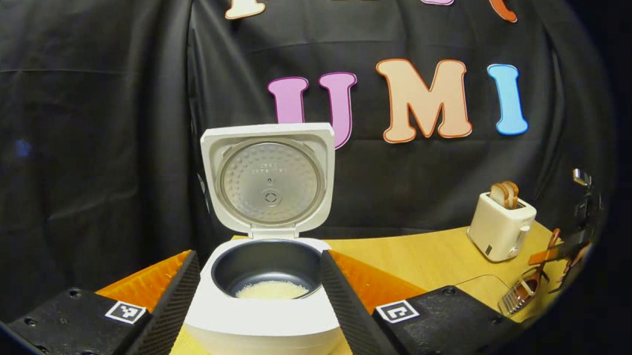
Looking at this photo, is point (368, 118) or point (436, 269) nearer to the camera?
point (436, 269)

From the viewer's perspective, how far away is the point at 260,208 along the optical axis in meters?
0.45

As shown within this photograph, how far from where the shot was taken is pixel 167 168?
0.67 m

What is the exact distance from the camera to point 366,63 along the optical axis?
2.414 ft

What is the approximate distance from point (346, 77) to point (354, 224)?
61.9 centimetres

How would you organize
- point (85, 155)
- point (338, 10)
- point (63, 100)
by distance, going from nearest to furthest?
point (63, 100) → point (85, 155) → point (338, 10)

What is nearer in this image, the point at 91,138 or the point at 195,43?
the point at 91,138

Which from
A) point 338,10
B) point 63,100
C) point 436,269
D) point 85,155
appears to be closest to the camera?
point 63,100

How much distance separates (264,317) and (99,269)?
50.7cm

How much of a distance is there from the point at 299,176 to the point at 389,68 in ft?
1.94

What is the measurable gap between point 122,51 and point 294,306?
0.81m

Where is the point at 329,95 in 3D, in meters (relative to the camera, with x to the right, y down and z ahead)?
(0.057, -0.326, 0.800)

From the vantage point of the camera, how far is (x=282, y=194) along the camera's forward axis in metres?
0.44

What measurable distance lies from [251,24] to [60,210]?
3.210 feet

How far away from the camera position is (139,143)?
1.824 feet

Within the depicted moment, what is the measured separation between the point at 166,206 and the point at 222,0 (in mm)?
1006

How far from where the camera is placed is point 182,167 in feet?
2.36

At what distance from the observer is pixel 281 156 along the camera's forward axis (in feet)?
1.34

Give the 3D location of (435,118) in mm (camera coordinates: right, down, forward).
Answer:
(440, -218, 760)

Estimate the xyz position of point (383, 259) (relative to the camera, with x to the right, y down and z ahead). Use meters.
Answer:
(0.208, 0.272, 0.645)

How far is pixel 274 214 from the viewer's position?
1.509ft

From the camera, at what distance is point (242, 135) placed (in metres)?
0.38

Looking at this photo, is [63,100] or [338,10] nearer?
[63,100]
